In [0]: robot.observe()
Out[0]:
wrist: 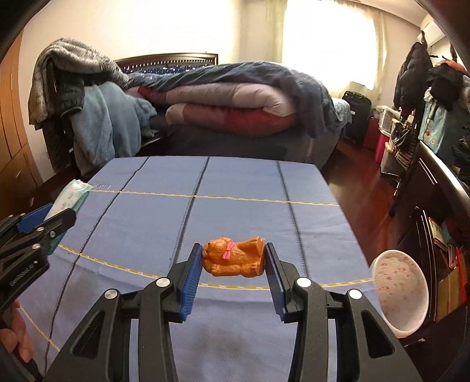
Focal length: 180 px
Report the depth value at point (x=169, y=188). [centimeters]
33.2 centimetres
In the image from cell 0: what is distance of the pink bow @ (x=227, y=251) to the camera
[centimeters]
10.8 centimetres
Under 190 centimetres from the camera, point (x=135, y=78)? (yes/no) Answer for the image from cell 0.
yes
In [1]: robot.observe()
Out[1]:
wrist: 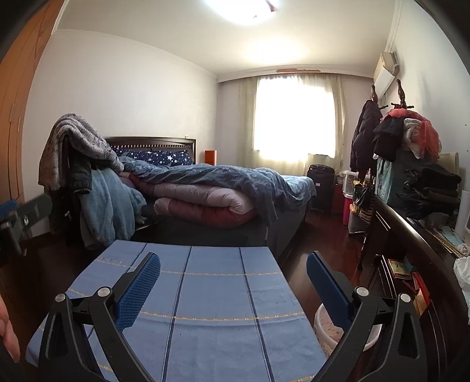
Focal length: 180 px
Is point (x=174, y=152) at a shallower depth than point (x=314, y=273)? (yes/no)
no
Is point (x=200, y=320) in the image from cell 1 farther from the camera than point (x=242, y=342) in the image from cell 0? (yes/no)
yes
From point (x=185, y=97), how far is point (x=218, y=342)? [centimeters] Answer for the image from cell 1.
340.2 centimetres
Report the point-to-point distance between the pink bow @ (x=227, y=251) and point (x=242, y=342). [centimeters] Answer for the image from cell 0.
11.4 centimetres
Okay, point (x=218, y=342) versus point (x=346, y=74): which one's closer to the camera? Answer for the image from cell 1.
point (x=218, y=342)
